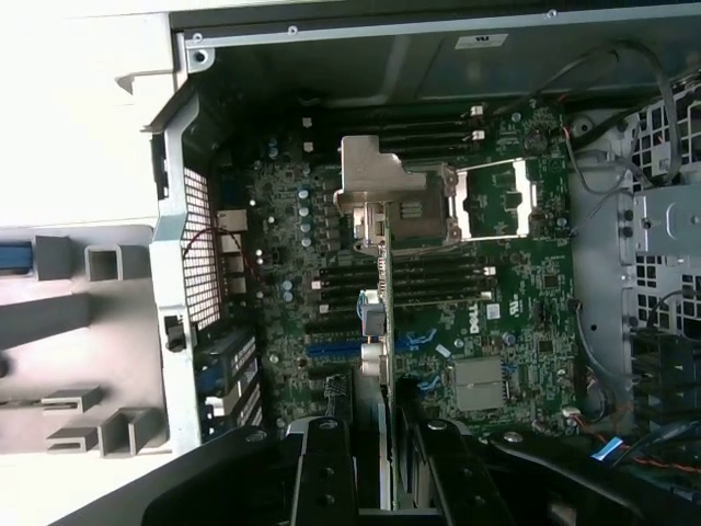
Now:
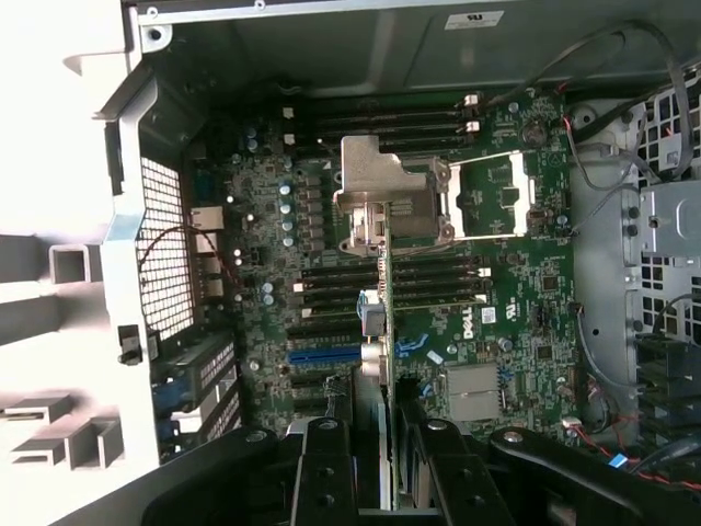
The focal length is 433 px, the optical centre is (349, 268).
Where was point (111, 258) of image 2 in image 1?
[157, 256]
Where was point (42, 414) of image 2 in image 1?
[75, 404]
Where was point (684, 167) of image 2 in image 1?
[673, 173]
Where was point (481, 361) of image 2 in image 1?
[486, 354]
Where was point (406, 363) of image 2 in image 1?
[416, 356]
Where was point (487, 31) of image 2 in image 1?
[493, 50]
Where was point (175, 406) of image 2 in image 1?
[210, 391]
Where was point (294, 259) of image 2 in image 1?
[311, 258]
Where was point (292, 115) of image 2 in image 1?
[311, 124]
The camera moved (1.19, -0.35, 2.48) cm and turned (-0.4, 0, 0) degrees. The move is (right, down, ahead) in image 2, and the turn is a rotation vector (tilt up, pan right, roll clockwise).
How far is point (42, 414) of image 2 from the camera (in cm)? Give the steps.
Match in image 1: (75, 404)
Lens distortion: small
Corrected for the turn = (75, 404) rotated by (0.4, 0, 0) degrees = (76, 401)
Disparity in x = 76 − 42 = 34 px
Pixels from centre = 76 − 349 = -273 px
Depth = (focal length × move right − pixels from centre × move ahead) / disparity = (433 × 1.19 − (-273) × 2.48) / 34 = (515.27 − (-677.04)) / 34 = 1192.31 / 34 = 35.1 cm
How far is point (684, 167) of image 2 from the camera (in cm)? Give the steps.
Match in image 1: (673, 173)
Lens distortion: small
Corrected for the turn = (673, 173) rotated by (0.4, 0, 0) degrees = (674, 170)
Disparity in x = 674 − 684 = -10 px
Pixels from centre = 674 − 349 = 325 px
Depth = (focal length × move right − pixels from centre × move ahead) / disparity = (433 × 1.19 − 325 × 2.48) / (-10) = (515.27 − 806) / (-10) = -290.73 / (-10) = 29.1 cm
